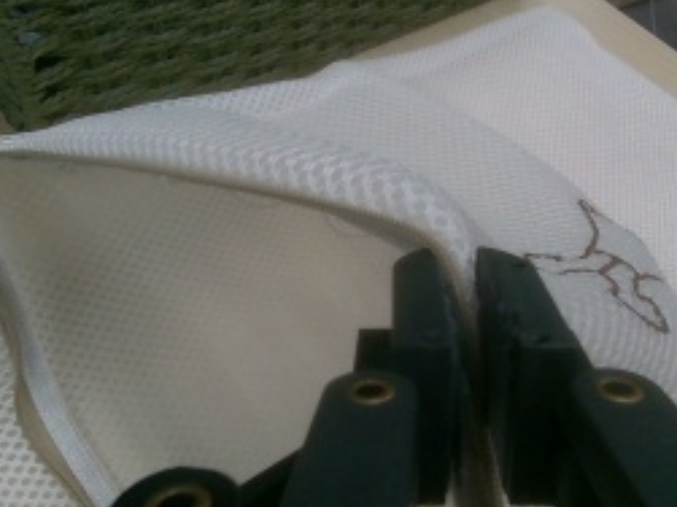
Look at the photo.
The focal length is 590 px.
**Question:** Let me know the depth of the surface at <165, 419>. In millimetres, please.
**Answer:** around 217 millimetres

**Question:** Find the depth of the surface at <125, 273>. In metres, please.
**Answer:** around 0.203 metres

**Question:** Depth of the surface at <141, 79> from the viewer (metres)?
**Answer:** around 0.291 metres

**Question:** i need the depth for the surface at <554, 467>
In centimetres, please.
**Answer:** around 7.4 centimetres

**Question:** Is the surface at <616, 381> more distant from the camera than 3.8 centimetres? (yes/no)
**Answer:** yes

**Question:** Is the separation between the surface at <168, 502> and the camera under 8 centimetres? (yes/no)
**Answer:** yes

